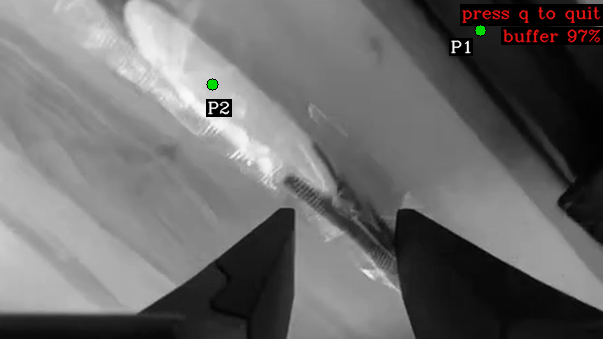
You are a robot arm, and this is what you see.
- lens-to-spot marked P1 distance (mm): 86
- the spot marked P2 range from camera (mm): 100
